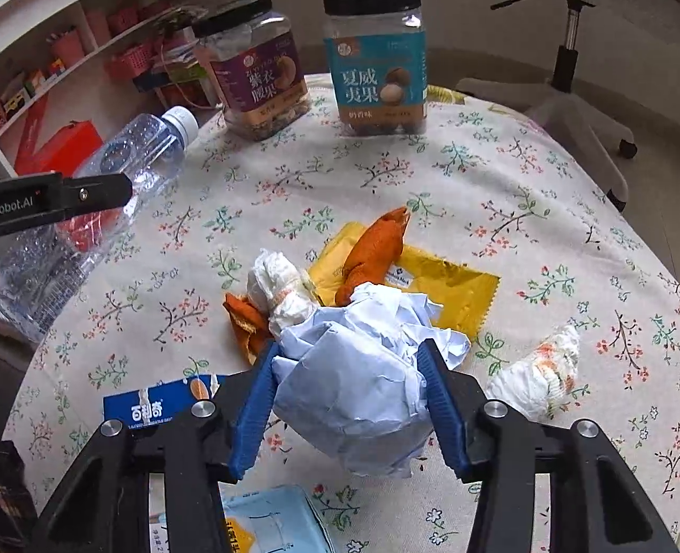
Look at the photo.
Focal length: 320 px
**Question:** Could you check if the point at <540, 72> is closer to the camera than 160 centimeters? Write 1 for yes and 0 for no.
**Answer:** 1

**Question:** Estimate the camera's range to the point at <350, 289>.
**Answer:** Roughly 19.8 centimeters

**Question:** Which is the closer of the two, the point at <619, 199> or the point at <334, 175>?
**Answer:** The point at <334, 175>

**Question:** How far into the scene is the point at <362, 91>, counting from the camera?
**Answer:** Roughly 27.7 centimeters

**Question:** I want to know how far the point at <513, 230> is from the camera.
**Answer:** Roughly 23.3 centimeters

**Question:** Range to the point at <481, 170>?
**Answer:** Roughly 25.8 centimeters

